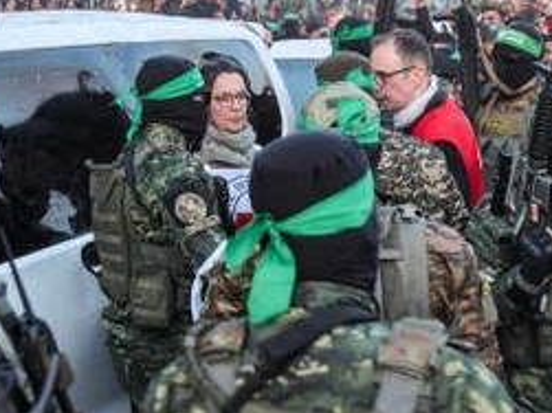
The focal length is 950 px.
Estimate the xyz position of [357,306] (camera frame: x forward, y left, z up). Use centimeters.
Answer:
(186, -16, -19)

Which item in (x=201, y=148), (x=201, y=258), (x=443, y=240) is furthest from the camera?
(x=201, y=148)

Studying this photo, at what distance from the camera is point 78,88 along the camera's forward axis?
3.91 meters

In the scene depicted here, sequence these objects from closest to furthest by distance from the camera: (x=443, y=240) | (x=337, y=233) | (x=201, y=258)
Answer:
(x=337, y=233)
(x=443, y=240)
(x=201, y=258)

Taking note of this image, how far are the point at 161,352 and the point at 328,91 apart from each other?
1.13m

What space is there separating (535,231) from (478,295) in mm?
503

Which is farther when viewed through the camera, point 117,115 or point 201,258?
point 117,115

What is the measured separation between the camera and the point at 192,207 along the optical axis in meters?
3.35

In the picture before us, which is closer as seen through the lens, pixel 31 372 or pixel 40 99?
pixel 31 372

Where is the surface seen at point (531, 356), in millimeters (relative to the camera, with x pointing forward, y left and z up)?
(3313, -903, -534)

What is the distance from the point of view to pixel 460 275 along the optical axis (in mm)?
2673

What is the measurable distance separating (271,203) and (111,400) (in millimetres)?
2237

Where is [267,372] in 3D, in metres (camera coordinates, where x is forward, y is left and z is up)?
(1.72, 0.01, -0.30)

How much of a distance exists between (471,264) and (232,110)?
1580mm

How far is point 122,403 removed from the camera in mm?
3921

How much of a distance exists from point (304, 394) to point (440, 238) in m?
1.10

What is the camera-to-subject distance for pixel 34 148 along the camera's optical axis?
373cm

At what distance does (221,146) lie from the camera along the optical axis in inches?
156

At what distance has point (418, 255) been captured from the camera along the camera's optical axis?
103 inches

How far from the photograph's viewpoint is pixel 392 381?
1.68 m

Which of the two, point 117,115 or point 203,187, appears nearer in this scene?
point 203,187

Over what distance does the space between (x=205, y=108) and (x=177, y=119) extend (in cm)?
21

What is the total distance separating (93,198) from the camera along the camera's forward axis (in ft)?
11.8
